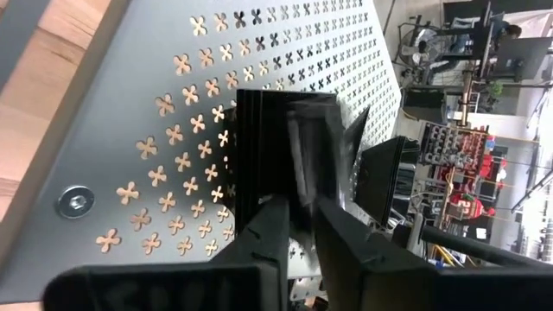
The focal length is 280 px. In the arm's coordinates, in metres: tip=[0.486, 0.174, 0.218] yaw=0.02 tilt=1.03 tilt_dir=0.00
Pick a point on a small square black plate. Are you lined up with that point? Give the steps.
Small square black plate: at (285, 130)
Where the gripper would land if lowered straight down: (227, 184)
Offset right in the picture ~ 0.008 m
Offset up in the picture ~ 0.027 m
Picture right, in the arm's axes = (cos(yaw), sin(yaw)) = (cos(0.02), sin(0.02)) = (1.000, 0.020)
Picture up, in the arm's axes = (-sin(yaw), cos(yaw)) = (-0.020, 1.000)
Move = offset right * picture right + offset up * picture up = 0.008 * (1.000, 0.020) + 0.027 * (-0.020, 1.000) = (0.007, 0.027) m
Target = tip + move = (0.486, 0.174) + (0.007, 0.027) = (0.493, 0.201) m
Length of the move = sqrt(0.007**2 + 0.027**2) = 0.028 m
Lined up (within 0.02 m)? 0.028 >= 0.02, so no
